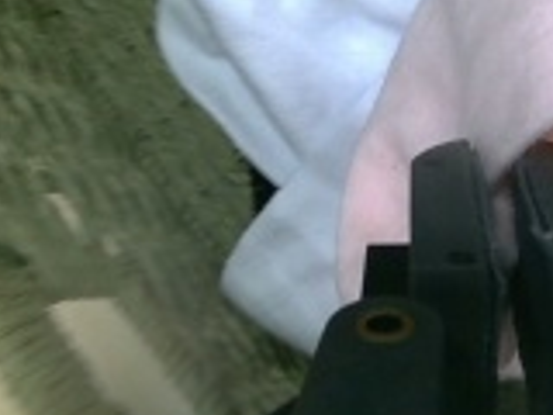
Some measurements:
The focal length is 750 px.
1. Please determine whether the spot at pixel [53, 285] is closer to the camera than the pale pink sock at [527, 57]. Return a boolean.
False
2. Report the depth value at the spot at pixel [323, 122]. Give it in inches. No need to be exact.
About 8 inches.
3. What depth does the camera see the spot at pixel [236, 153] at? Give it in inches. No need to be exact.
That's 10 inches.
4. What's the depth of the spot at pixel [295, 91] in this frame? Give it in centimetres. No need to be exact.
That's 21 centimetres.
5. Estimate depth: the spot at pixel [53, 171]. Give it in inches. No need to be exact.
Approximately 8 inches.
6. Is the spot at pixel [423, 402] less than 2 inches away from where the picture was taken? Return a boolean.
False
